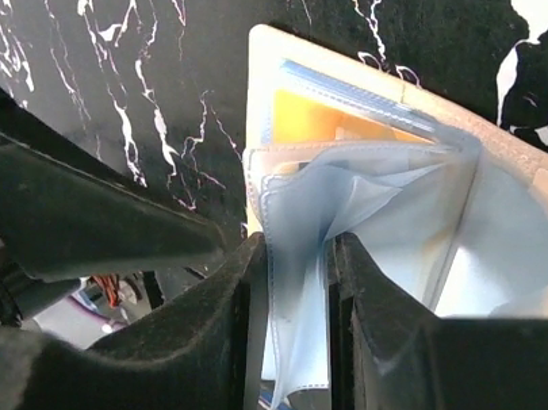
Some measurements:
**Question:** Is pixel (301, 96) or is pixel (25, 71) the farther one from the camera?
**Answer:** pixel (25, 71)

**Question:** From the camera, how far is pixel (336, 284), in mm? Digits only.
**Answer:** 106

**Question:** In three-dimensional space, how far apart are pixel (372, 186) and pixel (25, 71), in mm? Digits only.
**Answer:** 282

